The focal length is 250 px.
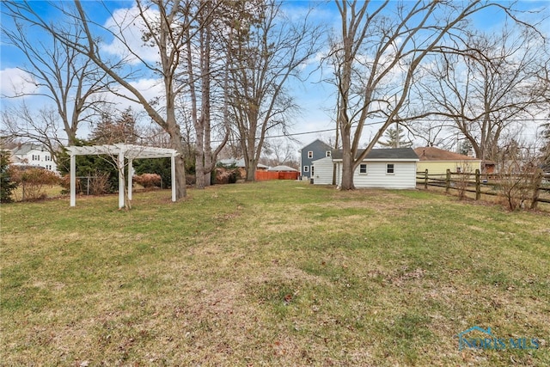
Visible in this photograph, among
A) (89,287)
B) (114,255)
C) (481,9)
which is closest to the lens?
(89,287)

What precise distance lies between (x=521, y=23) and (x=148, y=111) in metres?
14.7

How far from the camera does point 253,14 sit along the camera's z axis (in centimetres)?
1080

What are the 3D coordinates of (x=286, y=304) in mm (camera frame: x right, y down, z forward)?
(122, 1274, 2668)

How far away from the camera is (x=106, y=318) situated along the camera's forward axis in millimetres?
2447

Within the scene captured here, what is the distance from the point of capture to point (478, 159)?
2427cm

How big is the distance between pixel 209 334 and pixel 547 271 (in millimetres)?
4289

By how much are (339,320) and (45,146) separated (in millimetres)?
22016

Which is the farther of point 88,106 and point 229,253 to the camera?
point 88,106

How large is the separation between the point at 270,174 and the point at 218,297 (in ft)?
109

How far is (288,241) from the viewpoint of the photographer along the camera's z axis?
186 inches

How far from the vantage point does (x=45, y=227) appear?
573 cm

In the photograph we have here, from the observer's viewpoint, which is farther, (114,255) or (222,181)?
(222,181)

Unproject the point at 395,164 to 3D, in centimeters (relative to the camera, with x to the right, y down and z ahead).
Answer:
(784, -123, 1647)

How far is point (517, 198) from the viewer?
7.19 m

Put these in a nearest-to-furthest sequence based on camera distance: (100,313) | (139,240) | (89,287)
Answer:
1. (100,313)
2. (89,287)
3. (139,240)

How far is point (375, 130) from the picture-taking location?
24.9 m

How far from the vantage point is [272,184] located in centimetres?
2122

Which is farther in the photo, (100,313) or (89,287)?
(89,287)

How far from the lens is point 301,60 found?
10430 millimetres

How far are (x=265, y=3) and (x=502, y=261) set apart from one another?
11765 millimetres

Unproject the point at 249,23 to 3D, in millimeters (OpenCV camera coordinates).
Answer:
(-1160, -7312, 11609)

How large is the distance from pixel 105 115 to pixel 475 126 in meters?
30.2
